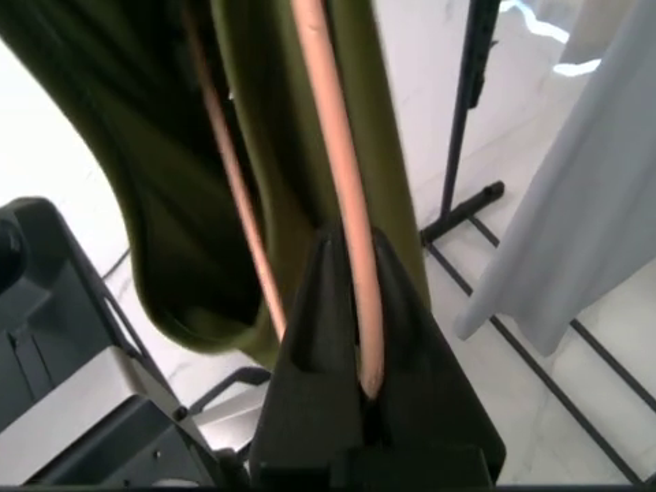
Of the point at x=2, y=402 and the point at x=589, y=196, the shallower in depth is the point at x=2, y=402.
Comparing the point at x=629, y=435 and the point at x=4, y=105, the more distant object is the point at x=4, y=105.
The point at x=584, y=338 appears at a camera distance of 103.5 cm.
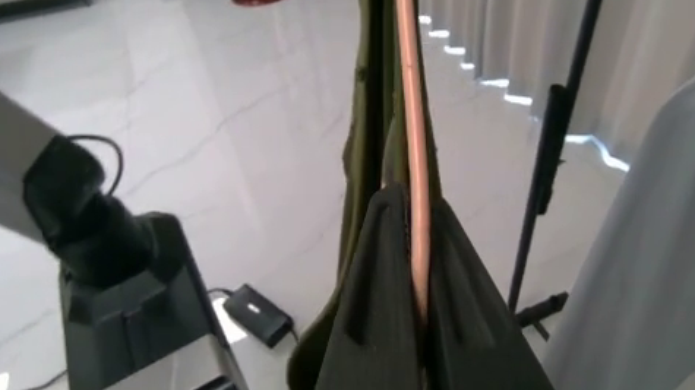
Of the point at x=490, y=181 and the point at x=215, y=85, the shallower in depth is the point at x=490, y=181.
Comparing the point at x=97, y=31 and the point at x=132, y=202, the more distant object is the point at x=97, y=31.
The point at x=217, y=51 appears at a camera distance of 263.3 cm.
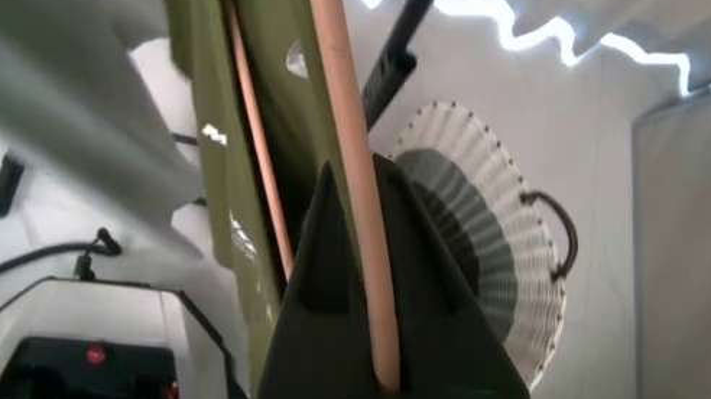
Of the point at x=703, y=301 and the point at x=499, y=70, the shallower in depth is the point at x=703, y=301.
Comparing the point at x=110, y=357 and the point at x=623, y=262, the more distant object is the point at x=623, y=262.
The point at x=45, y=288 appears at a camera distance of 79.6 cm.
